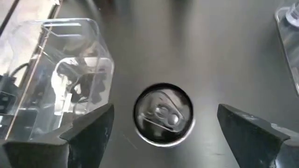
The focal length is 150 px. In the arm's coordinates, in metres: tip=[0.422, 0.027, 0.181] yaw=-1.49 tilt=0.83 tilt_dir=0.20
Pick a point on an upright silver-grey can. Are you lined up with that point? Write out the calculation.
Upright silver-grey can: at (163, 114)
Where the gripper would land, going straight down: (170, 139)
Offset right in the image ≈ -0.011 m
Offset up in the image ≈ 0.045 m
Image right, in the arm's axes = (cos(yaw), sin(yaw)) = (cos(-1.49), sin(-1.49)) = (0.081, -0.997)
Image up, in the arm's axes = (-sin(yaw), cos(yaw)) = (0.997, 0.081)
Move = offset right × image right + offset up × image up = -0.011 × (0.081, -0.997) + 0.045 × (0.997, 0.081) = (0.044, 0.015) m
Goal = tip + move = (0.422, 0.027) + (0.044, 0.015) = (0.466, 0.042) m
Length of the move = √(0.044² + 0.015²) = 0.046 m
Lined up (within 0.02 m)? 0.046 ≥ 0.02, so no
